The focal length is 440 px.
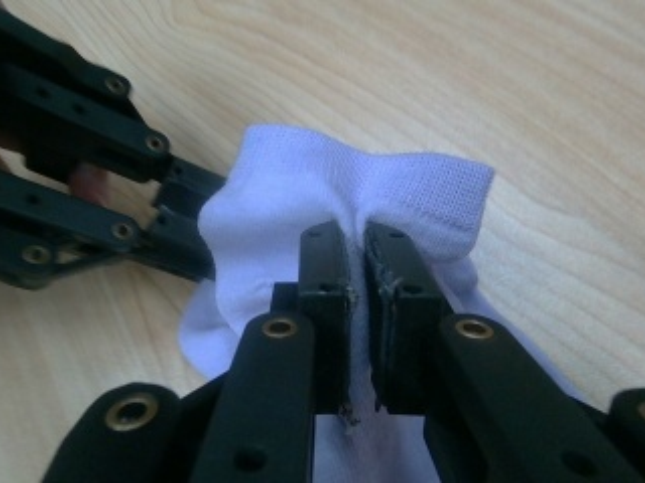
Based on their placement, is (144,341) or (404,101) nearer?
(144,341)

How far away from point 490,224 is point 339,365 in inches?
3.80

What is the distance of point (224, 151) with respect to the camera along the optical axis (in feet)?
0.637

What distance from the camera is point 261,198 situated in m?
0.098

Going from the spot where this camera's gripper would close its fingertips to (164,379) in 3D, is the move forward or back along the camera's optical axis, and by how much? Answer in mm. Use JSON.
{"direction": "forward", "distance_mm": 37}

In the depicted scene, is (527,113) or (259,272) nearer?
(259,272)

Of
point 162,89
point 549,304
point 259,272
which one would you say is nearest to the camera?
point 259,272

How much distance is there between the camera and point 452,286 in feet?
0.412

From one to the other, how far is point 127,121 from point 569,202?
0.481 feet

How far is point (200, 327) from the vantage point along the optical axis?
5.78 inches

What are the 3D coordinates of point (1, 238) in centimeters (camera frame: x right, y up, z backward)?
(-8.4, 0.1, -11.1)

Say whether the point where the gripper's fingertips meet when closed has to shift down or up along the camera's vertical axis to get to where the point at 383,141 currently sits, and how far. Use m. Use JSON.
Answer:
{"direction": "up", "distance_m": 0.047}

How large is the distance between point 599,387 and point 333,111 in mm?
139

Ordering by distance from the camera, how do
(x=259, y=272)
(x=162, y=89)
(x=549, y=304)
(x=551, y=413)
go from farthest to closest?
1. (x=162, y=89)
2. (x=549, y=304)
3. (x=259, y=272)
4. (x=551, y=413)

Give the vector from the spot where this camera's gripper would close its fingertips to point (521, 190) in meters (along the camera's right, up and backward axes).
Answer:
(0.065, 0.025, -0.044)

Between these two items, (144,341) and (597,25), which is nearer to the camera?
(144,341)

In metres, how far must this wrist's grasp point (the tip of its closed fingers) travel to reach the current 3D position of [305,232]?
0.022

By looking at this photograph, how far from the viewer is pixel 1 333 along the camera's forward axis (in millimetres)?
174

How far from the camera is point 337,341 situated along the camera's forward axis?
7.7 centimetres

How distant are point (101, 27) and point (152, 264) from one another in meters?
0.204

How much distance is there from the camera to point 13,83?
119mm

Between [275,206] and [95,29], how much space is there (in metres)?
0.244

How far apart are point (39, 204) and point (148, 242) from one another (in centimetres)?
3.0

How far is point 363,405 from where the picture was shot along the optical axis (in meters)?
0.084

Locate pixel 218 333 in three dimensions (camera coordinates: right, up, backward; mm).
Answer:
(-34, -30, -140)

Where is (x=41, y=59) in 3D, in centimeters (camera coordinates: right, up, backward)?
(-8.3, 5.4, -12.5)

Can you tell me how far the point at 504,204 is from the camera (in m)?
0.155
